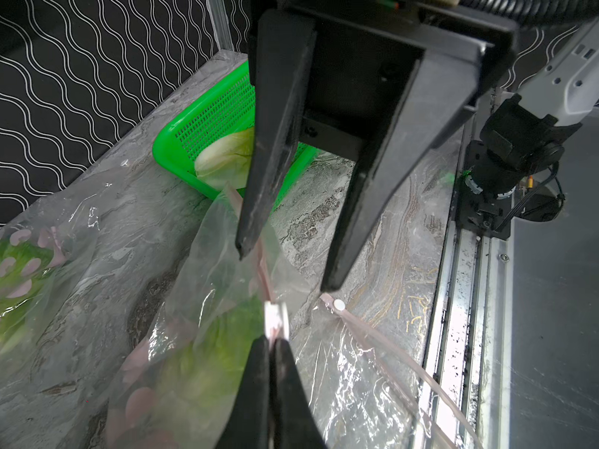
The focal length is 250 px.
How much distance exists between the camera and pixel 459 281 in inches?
15.46

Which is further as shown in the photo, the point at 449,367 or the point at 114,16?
the point at 114,16

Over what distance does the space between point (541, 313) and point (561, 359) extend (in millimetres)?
50

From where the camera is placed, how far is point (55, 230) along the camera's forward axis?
323mm

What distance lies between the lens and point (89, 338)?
1.136 ft

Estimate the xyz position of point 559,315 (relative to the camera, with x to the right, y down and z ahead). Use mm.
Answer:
(336, 110, 370)

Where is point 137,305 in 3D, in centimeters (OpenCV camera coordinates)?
(-25.2, 11.7, 37.1)

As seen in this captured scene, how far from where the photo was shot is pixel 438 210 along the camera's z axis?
0.454 meters

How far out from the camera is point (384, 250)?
0.418m

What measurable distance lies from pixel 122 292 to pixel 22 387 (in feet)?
0.512

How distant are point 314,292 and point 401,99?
326 millimetres

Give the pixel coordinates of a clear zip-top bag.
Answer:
[227, 241]

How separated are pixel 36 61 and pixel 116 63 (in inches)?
6.21

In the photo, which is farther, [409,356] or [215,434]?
[409,356]

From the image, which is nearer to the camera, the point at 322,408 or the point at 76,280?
the point at 322,408

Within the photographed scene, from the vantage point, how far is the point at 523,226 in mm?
436

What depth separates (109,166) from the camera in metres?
0.519

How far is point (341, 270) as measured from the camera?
0.085 metres
